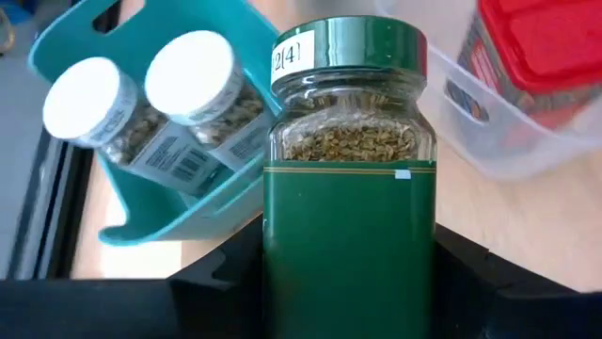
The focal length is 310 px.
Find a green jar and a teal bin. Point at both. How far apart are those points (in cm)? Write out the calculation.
Green jar: pixel (350, 179), depth ≈ 6.8 cm
Teal bin: pixel (141, 209), depth ≈ 20.1 cm
Gap in the image plane ≈ 12.0 cm
Depth gap = 20.1 - 6.8 = 13.3 cm
Total distance = √(gap in the image plane² + depth gap²) = √(12.0² + 13.3²) = 17.9 cm
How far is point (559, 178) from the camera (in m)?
0.188
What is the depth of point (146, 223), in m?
0.193
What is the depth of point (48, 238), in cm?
24.0
